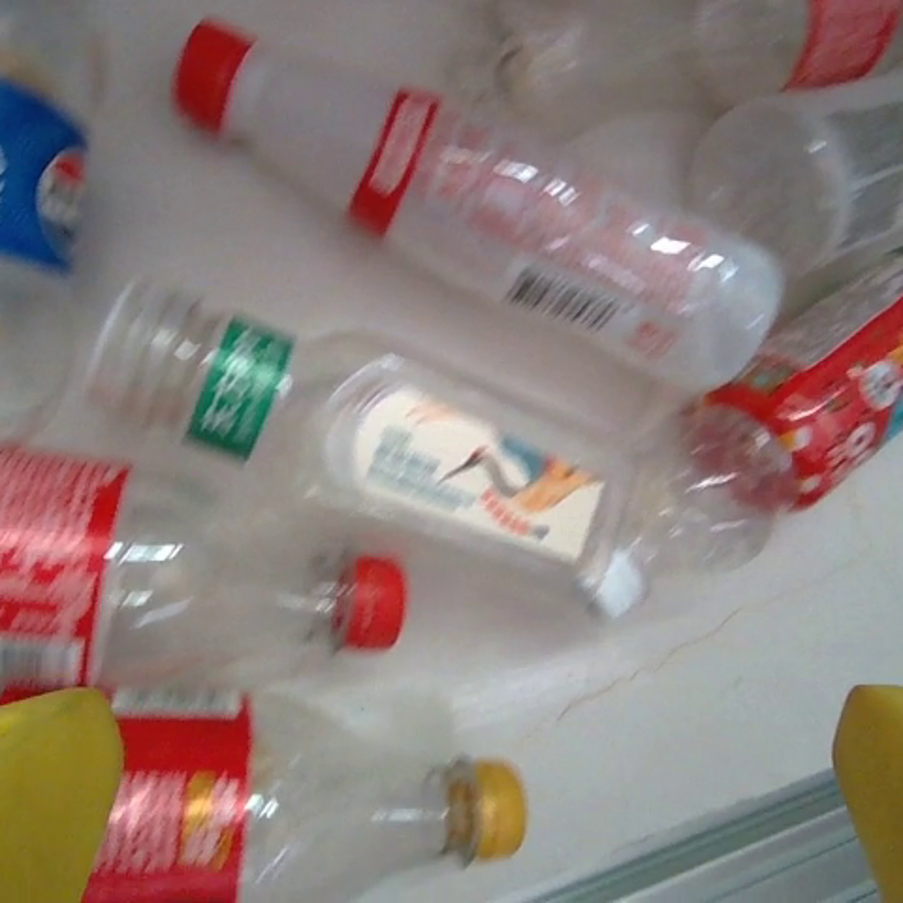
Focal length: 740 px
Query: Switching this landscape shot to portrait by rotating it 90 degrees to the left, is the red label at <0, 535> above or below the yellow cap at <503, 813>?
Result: Below.
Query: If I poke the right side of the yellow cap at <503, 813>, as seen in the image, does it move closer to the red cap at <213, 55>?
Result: Yes.
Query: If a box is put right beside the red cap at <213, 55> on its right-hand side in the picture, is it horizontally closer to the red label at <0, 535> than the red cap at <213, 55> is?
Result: No.
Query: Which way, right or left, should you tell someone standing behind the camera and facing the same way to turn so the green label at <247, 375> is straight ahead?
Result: Left.
